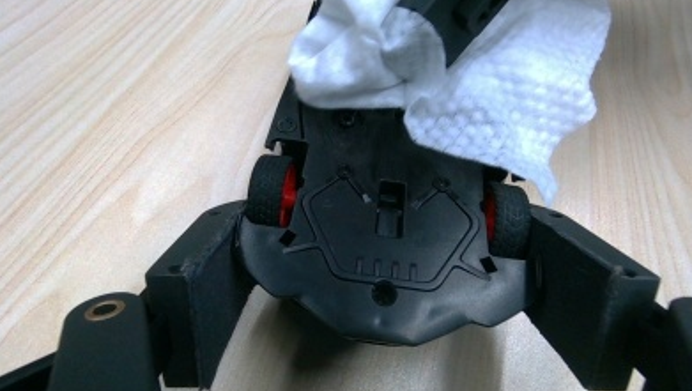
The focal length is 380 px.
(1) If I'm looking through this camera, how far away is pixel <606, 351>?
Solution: Around 0.064 m.
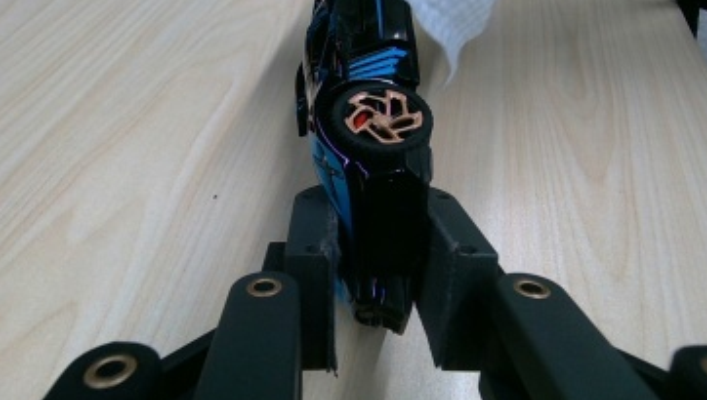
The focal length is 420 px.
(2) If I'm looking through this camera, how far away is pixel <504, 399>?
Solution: Around 0.068 m.
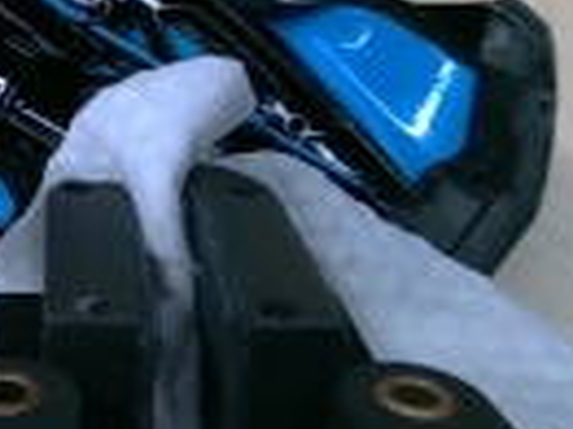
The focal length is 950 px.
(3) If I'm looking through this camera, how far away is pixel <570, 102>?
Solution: Around 0.166 m.
